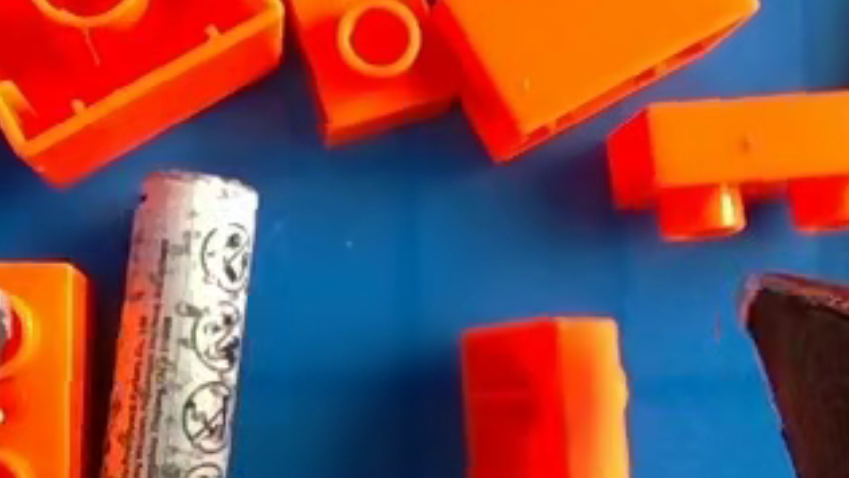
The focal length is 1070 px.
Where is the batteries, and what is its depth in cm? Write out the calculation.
Pixel: (173, 390)
Opposite edges: (114, 388), (234, 403)
Span in the image = √((234 − 114)² + (403 − 388)²) = 121 px
Actual span ≈ 1.3 cm
Distance = focal length × actual span / span in the image = 1070 × 1.3 / 121 = 11.5 cm
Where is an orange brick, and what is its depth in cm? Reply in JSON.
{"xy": [12, 412], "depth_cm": 10.8}
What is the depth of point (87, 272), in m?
0.126
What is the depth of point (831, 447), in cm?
8.6
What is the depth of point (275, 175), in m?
0.128
